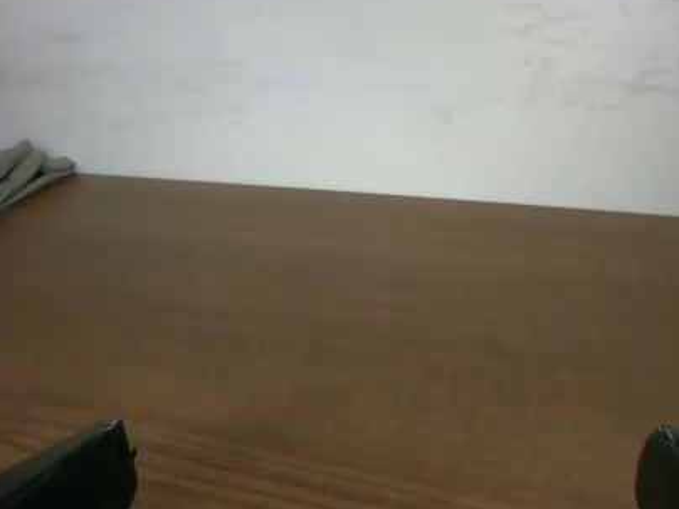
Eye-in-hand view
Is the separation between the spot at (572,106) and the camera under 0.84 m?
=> yes
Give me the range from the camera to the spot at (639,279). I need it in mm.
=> 456 mm
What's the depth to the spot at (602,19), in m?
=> 0.502 m
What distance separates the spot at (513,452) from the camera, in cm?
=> 30.7 cm
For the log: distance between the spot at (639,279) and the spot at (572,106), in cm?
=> 19.8 cm
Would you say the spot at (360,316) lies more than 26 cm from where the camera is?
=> yes
